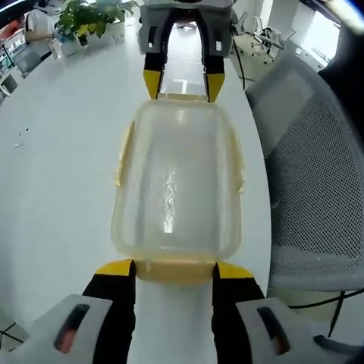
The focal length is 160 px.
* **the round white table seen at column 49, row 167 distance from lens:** 9.3 inches
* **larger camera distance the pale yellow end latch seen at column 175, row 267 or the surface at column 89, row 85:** The surface at column 89, row 85
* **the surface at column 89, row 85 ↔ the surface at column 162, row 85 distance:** 8.6 inches
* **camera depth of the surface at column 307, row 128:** 8.4 inches
